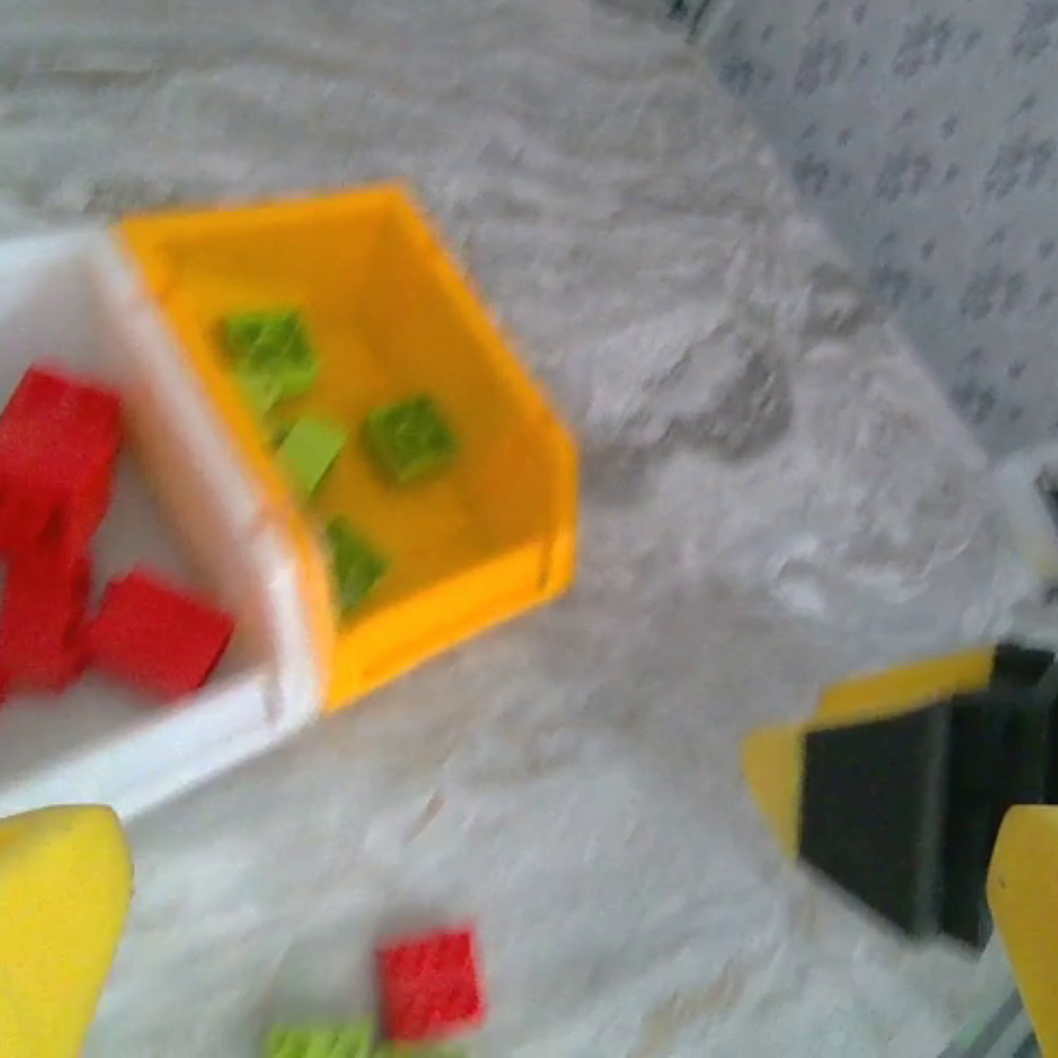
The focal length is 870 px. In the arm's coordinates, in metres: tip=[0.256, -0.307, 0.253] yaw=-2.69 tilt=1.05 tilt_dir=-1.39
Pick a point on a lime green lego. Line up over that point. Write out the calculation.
Lime green lego: at (411, 439)
Going straight down, the gripper lands at: (250, 979)
Error right in the image ≈ 0.029 m
Error up in the image ≈ 0.211 m
Image right, in the arm's axes = (cos(yaw), sin(yaw)) = (cos(-2.69), sin(-2.69)) = (-0.900, -0.436)
Image up, in the arm's axes = (-sin(yaw), cos(yaw)) = (0.436, -0.900)
Move = error right * image right + error up * image up = 0.029 * (-0.900, -0.436) + 0.211 * (0.436, -0.900) = (0.066, -0.203) m
New position = tip + move = (0.256, -0.307) + (0.066, -0.203) = (0.322, -0.510) m
Length of the move = sqrt(0.066^2 + (-0.203)^2) = 0.213 m
Lined up before moving (within 0.02 m)? 0.213 >= 0.02, so no
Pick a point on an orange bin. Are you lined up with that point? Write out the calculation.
Orange bin: at (474, 538)
Going straight down, the gripper lands at: (250, 979)
Error right in the image ≈ 0.067 m
Error up in the image ≈ 0.179 m
Image right, in the arm's axes = (cos(yaw), sin(yaw)) = (cos(-2.69), sin(-2.69)) = (-0.900, -0.436)
Image up, in the arm's axes = (-sin(yaw), cos(yaw)) = (0.436, -0.900)
Move = error right * image right + error up * image up = 0.067 * (-0.900, -0.436) + 0.179 * (0.436, -0.900) = (0.018, -0.190) m
New position = tip + move = (0.256, -0.307) + (0.018, -0.190) = (0.274, -0.497) m
Length of the move = sqrt(0.018^2 + (-0.190)^2) = 0.191 m
Lined up (within 0.02 m)? 0.191 >= 0.02, so no
